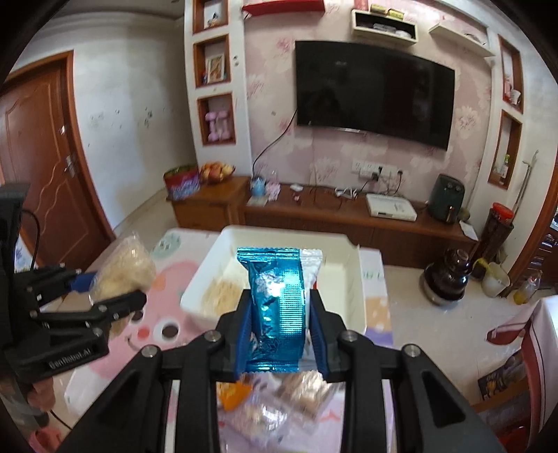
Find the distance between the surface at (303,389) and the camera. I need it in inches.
approximately 10.1 inches

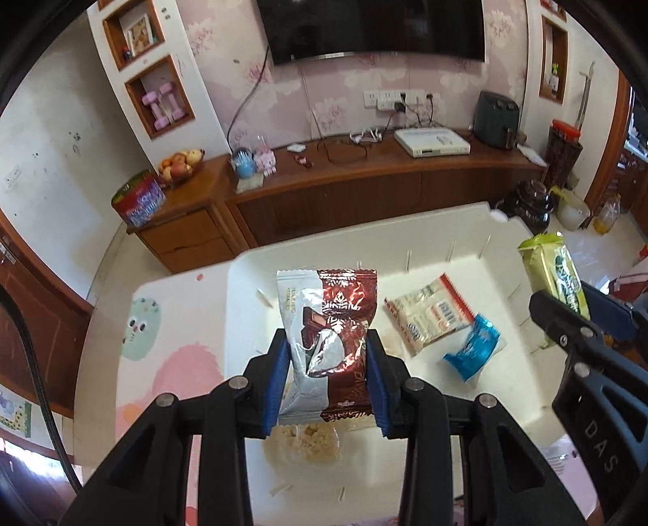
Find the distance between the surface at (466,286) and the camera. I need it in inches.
approximately 10.6 inches

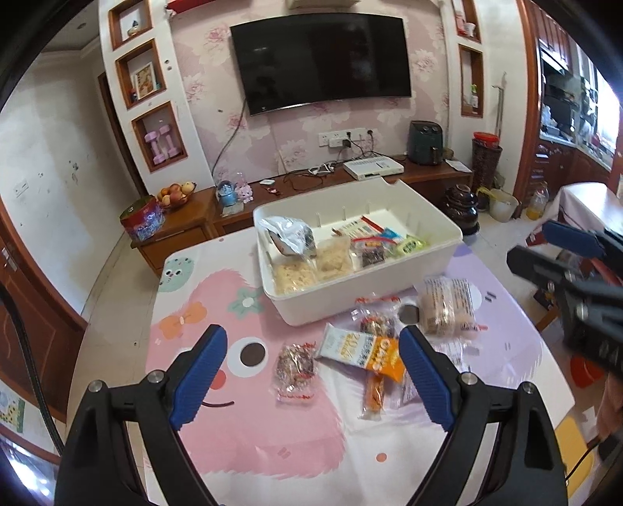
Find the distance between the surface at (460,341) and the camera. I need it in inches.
approximately 10.5 inches

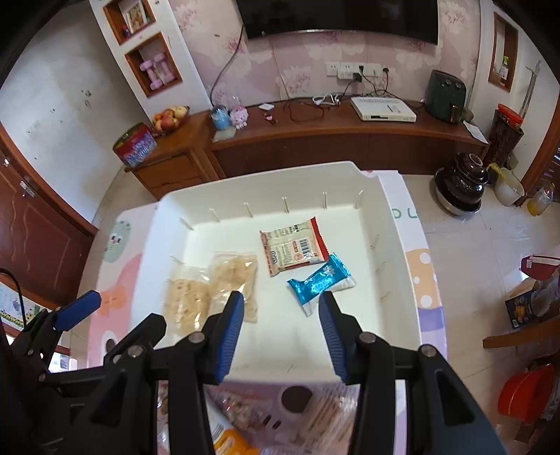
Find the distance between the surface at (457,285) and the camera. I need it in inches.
approximately 30.9 inches

